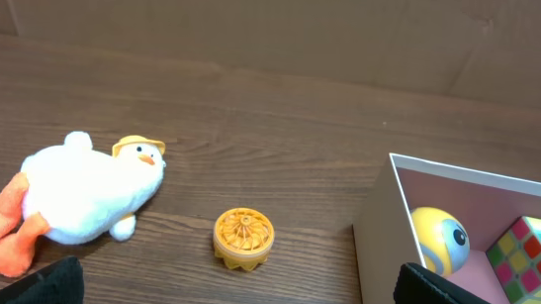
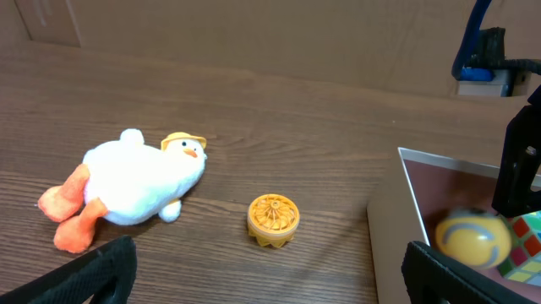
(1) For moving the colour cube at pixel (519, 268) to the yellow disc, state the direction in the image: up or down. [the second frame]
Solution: Up
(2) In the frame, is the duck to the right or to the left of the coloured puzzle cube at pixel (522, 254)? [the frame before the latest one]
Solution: Left
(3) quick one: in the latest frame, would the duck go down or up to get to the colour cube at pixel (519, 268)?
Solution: Down
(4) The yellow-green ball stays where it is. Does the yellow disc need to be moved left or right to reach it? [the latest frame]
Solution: Right
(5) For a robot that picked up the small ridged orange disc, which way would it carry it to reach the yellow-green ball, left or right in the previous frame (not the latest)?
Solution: Right
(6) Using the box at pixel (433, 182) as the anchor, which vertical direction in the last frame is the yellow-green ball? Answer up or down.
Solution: Down
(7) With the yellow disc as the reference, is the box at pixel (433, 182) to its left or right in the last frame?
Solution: Right
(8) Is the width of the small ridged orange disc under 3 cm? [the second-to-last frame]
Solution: Nope
